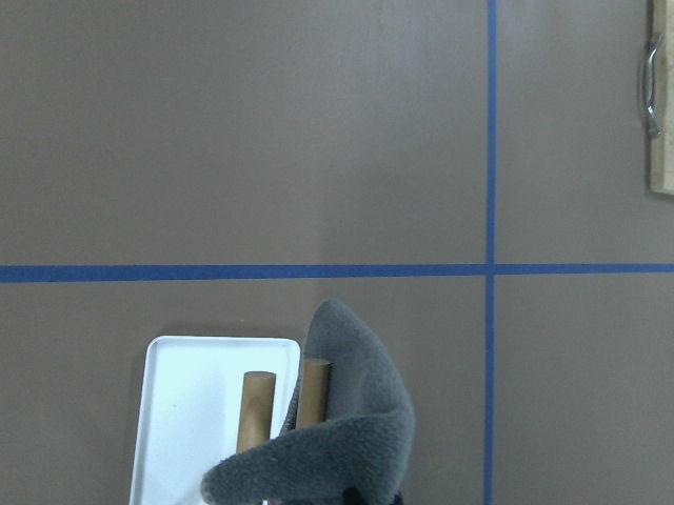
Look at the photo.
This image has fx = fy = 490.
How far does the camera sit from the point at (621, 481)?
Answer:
53.5 cm
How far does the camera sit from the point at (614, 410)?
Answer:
52.9 cm
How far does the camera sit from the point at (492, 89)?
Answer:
45.4 cm
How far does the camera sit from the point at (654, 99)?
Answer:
55.7 cm
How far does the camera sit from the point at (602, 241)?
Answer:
52.1 cm
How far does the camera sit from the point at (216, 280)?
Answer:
34.0 cm
